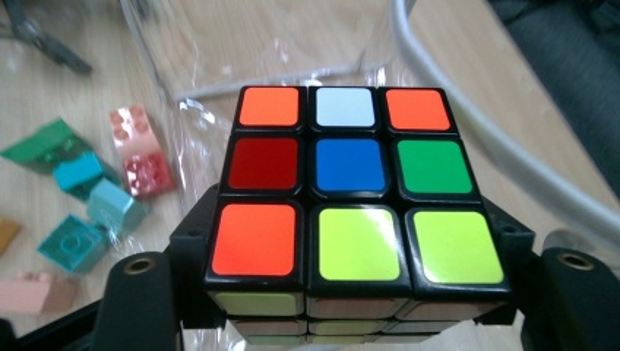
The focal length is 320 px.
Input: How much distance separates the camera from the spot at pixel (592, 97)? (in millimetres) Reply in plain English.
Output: From where the picture was taken, the spot at pixel (592, 97) is about 1238 mm away.
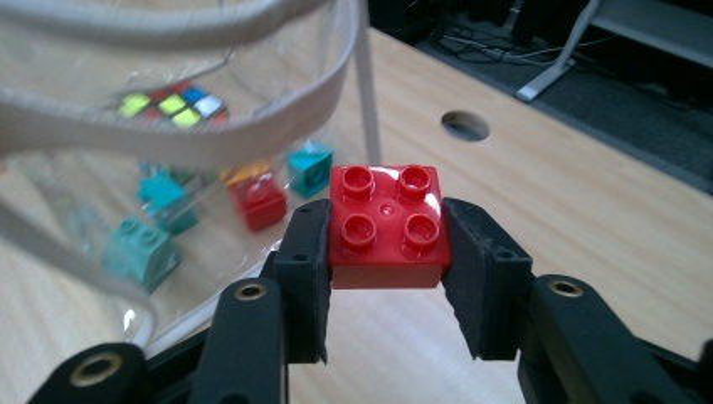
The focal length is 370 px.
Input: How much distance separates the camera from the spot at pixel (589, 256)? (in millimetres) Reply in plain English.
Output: From where the picture was taken, the spot at pixel (589, 256) is about 281 mm away.
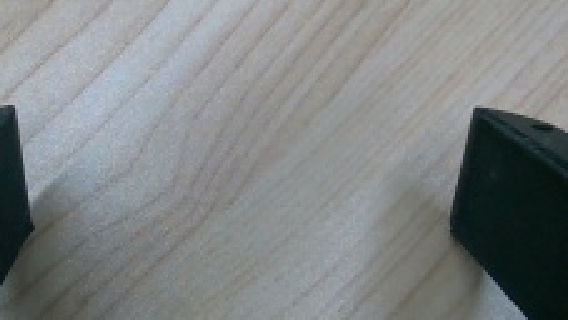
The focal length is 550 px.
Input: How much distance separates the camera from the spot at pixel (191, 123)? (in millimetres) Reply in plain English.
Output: From where the picture was taken, the spot at pixel (191, 123) is about 108 mm away.
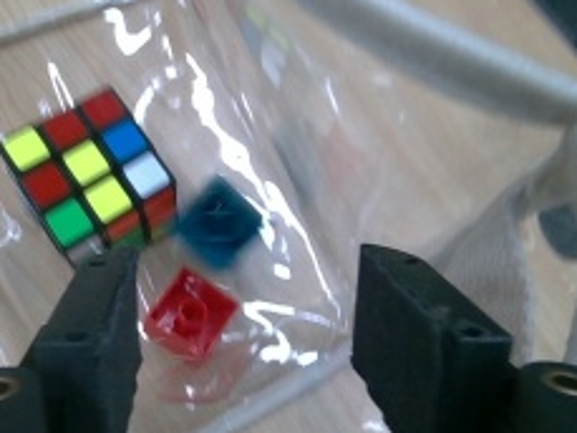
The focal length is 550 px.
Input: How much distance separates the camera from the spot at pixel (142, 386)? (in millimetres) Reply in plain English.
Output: From where the picture was taken, the spot at pixel (142, 386) is about 245 mm away.
